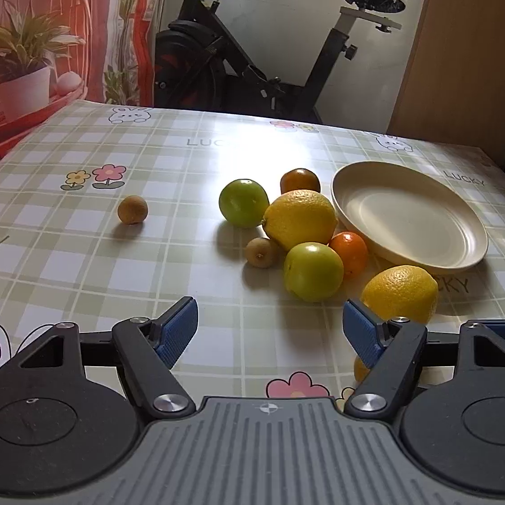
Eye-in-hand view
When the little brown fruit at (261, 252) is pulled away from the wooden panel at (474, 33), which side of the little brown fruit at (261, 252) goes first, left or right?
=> Left.
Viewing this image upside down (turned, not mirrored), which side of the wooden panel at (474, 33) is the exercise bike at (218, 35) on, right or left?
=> Right.
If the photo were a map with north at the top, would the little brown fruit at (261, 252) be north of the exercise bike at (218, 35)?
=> No.
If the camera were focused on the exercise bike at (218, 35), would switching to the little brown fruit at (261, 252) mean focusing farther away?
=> No.
